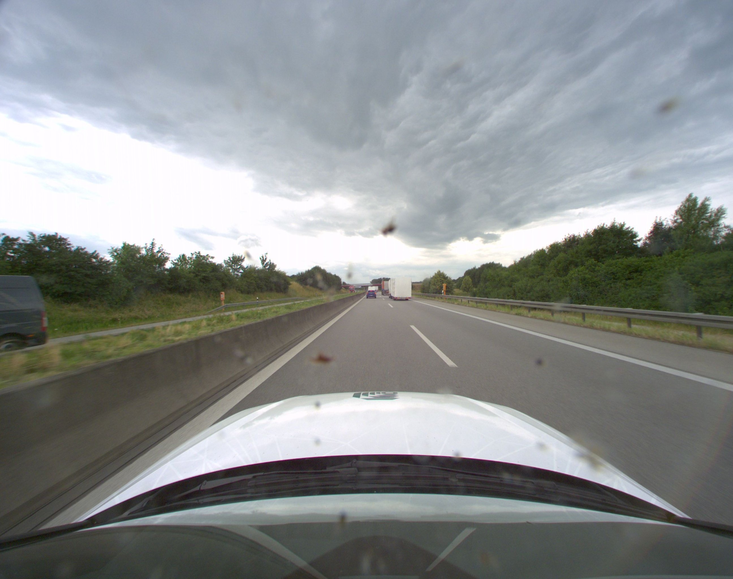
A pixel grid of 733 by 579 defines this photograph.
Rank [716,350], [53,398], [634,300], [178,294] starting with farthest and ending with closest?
[178,294]
[634,300]
[716,350]
[53,398]

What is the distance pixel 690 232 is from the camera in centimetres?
3464

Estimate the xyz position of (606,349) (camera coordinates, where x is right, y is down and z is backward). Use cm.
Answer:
(563, 146, -656)

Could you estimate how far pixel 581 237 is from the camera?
53086 millimetres

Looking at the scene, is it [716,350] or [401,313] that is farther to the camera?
[401,313]

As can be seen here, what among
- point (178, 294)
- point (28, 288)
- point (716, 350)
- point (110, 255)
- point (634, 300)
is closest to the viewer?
point (716, 350)

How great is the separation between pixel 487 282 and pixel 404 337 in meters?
64.6

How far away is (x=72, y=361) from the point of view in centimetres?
305

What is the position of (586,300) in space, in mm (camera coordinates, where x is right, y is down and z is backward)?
(25505, 1500, -32517)

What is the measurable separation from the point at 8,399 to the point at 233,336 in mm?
3182

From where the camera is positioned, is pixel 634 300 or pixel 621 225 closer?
pixel 634 300

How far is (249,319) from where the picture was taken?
7.04 meters

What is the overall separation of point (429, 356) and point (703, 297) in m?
30.4

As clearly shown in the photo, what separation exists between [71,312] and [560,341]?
15.6 m

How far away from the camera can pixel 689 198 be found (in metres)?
35.3

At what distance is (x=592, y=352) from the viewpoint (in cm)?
623

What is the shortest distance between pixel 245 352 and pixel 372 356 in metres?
2.67

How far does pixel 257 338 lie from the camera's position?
6122 millimetres

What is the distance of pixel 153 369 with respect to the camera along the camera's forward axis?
329 centimetres

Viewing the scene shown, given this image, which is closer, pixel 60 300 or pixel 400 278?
pixel 60 300

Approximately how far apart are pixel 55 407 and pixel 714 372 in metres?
8.84

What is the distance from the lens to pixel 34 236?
19630 mm

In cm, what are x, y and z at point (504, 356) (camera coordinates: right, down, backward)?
(290, 149, -601)
